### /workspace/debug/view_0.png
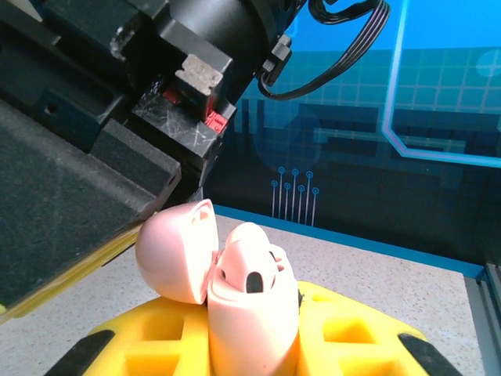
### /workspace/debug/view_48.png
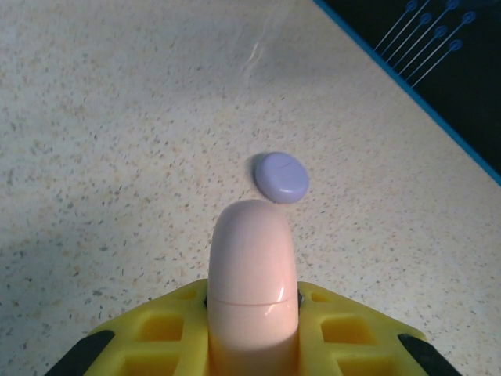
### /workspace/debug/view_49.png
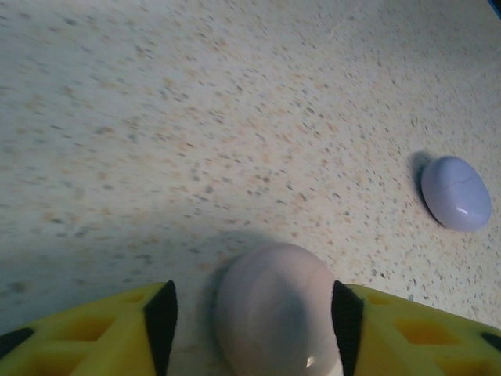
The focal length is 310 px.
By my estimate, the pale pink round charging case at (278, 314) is 4 inches from the camera.
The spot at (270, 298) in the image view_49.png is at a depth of 4 inches.
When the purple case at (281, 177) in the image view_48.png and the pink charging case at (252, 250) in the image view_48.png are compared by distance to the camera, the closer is the pink charging case.
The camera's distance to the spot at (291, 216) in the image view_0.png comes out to 32 inches.
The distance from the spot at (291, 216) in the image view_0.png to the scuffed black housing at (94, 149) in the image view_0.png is 30 inches.
